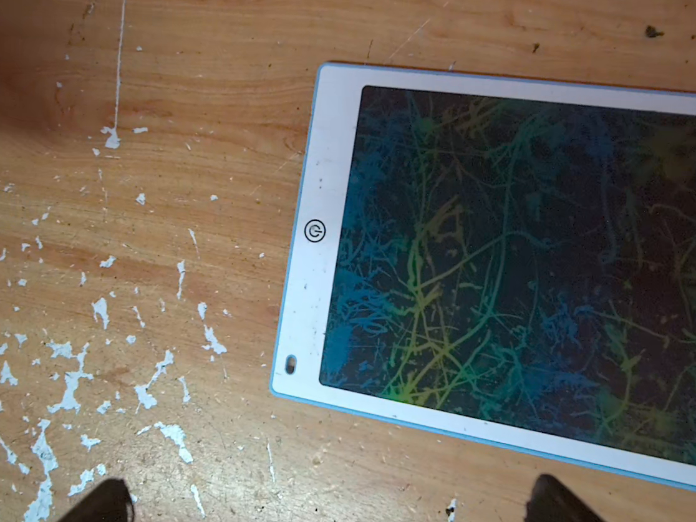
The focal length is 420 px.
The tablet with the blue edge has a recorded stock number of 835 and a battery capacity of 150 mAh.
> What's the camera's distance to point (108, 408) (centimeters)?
26.1
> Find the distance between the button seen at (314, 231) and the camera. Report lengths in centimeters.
24.9
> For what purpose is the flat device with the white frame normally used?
Writing and drawing
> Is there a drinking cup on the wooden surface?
No, there is not.
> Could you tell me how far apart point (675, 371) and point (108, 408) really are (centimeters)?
32.5
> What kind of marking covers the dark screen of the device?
Multicoloured scribbled lines
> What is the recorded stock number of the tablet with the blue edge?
The recorded stock number of the tablet is 835.
